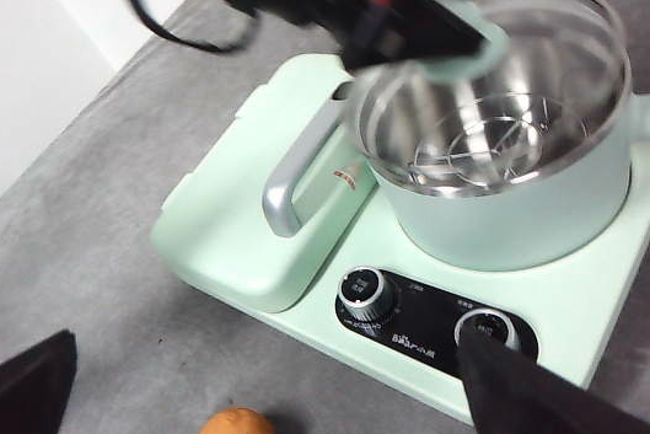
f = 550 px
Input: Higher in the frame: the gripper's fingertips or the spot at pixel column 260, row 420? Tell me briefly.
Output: The gripper's fingertips are higher in the frame.
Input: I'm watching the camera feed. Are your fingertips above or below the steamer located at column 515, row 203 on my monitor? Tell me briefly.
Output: The fingertips appear below the steamer located at column 515, row 203 in the photo.
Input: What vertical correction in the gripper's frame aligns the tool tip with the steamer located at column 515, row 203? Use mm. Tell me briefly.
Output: Move the gripper 32 millimeters down.
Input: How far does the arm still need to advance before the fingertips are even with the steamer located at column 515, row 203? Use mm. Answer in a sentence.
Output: For the fingertips to be even with the steamer located at column 515, row 203, the arm must advance 179 millimeters.
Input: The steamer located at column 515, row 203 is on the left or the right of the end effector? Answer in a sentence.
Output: To reach the steamer located at column 515, row 203, the hand has to go right.
